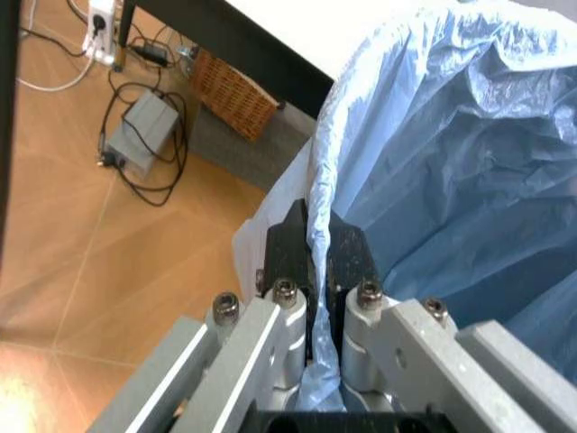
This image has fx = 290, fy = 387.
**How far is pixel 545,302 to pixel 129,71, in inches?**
51 inches

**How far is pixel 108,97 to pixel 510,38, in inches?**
46 inches

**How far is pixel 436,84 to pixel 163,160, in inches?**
40 inches

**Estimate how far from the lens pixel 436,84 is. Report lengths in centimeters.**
15 centimeters

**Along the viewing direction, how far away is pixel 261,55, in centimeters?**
24 centimeters

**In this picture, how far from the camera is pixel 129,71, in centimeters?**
111 centimeters

